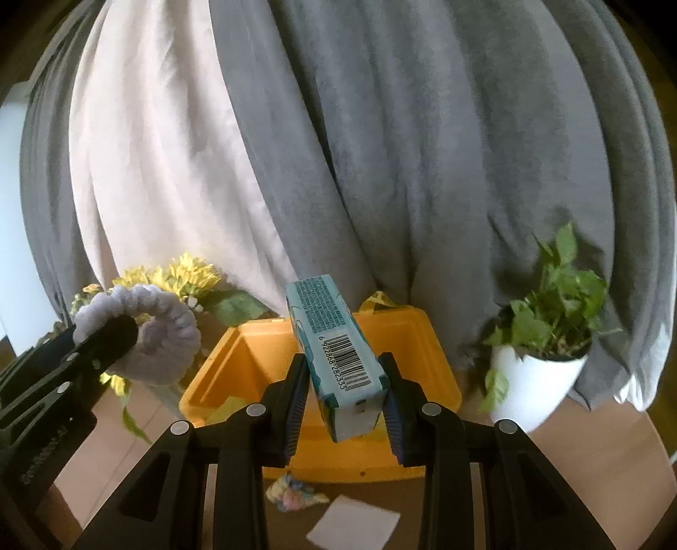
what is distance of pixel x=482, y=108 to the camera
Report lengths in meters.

0.26 m

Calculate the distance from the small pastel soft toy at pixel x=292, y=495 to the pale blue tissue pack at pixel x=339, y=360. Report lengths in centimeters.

24 cm

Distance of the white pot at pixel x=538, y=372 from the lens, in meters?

0.21 m

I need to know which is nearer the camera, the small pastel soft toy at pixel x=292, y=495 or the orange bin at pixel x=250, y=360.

The small pastel soft toy

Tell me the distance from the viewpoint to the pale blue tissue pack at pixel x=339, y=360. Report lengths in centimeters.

10 cm

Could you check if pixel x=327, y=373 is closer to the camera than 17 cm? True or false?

True

